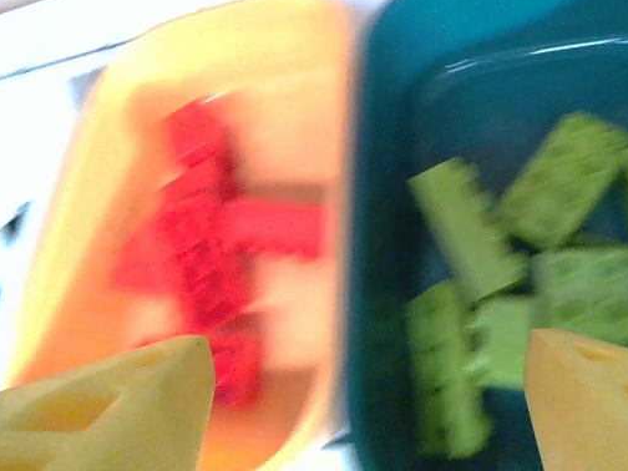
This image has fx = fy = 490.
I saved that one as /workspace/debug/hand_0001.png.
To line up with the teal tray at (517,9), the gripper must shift right.
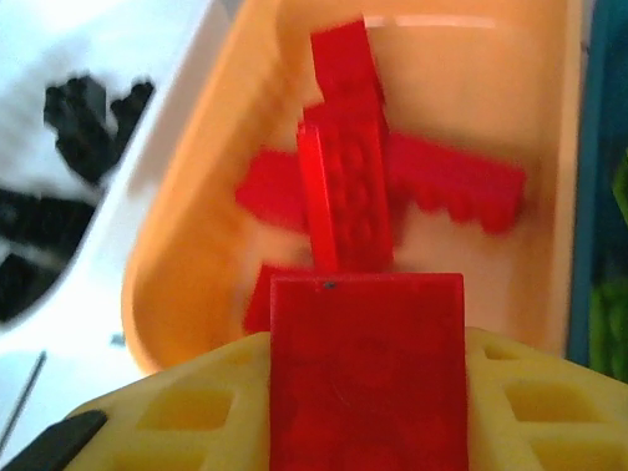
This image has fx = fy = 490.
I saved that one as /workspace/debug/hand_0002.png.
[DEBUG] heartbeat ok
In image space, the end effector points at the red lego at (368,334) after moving up.
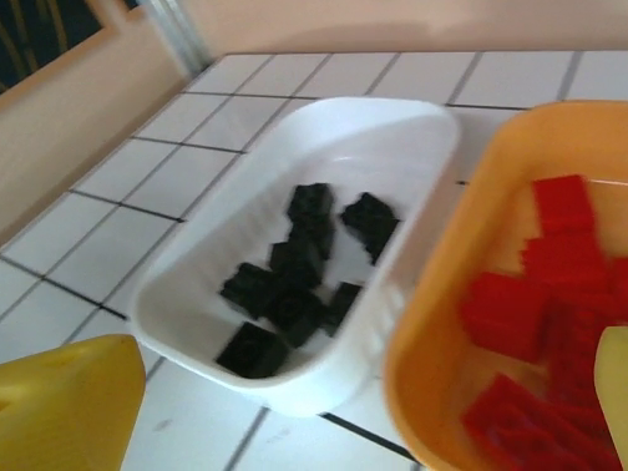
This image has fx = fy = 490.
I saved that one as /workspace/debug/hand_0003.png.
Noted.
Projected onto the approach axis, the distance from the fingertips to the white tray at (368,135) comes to 32.4 cm.
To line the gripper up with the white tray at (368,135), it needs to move 0.8 cm to the right.
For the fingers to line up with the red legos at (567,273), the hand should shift 11.3 cm to the right.
